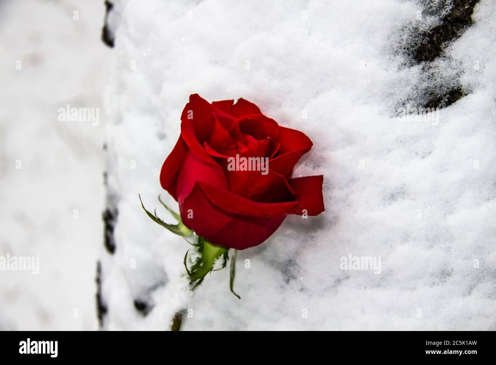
how wide is the rose bloom, more than 11 cm?
Answer: No
Could you work out the distance between the outer rose petal at (229, 220) and the red rose petal at (173, 167)? No need to be exact.
Answer: Around 3 cm
